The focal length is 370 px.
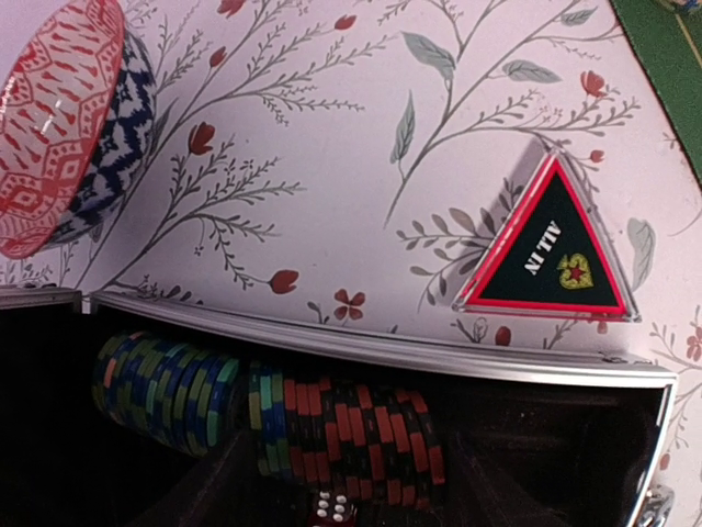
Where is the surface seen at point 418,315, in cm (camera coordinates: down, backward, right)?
(2.0, -12.7, 2.4)

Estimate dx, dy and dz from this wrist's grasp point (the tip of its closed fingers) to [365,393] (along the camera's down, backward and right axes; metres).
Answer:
(-0.014, -0.005, 0.005)

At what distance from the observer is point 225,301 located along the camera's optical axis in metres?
0.14

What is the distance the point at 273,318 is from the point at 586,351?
0.375ft

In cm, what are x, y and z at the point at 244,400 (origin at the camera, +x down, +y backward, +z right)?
(4.1, -10.0, -3.0)

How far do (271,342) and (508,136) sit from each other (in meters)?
0.11

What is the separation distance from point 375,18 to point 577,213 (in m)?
0.11

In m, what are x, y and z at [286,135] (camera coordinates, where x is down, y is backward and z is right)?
(-0.048, -0.141, -0.024)

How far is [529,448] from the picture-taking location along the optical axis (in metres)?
0.10

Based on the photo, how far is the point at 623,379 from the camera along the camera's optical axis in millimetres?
81

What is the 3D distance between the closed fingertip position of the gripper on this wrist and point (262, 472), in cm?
2.8

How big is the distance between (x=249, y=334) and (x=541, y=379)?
84 millimetres

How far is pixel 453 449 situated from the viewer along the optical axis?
0.09 meters

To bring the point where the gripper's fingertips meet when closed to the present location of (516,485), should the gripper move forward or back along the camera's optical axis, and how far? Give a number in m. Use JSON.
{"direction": "back", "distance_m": 0.032}

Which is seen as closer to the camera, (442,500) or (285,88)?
(442,500)

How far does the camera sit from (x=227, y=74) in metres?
0.15

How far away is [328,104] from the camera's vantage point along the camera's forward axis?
13.7 cm

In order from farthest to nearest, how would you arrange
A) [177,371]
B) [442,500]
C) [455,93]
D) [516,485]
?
[455,93] → [177,371] → [442,500] → [516,485]

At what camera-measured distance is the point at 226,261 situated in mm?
145

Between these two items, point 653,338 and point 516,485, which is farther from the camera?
point 653,338

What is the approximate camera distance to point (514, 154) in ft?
0.40

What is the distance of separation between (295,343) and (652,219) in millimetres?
133

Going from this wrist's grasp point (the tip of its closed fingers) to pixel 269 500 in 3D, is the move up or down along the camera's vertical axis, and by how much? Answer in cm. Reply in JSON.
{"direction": "down", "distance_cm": 4.0}

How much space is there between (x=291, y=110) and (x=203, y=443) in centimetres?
12.4

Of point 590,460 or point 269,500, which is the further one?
point 269,500

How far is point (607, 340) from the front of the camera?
110 mm

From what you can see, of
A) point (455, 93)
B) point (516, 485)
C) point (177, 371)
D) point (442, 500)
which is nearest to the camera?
point (516, 485)
